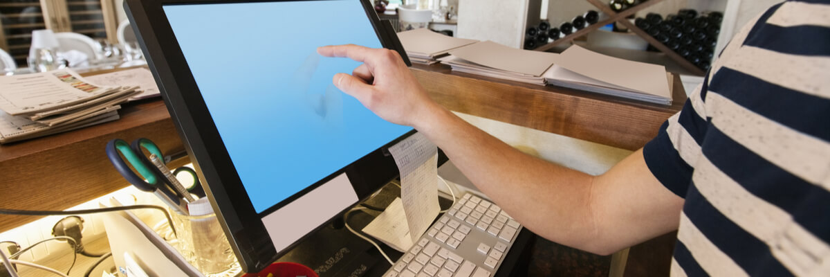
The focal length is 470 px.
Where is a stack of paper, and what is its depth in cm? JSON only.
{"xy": [611, 77], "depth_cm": 76.2}
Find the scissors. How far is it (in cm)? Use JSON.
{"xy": [144, 170], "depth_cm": 57.9}
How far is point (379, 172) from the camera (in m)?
0.68
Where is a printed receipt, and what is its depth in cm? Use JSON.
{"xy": [418, 181], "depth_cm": 69.4}
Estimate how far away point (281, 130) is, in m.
0.57
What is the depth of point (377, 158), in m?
0.69
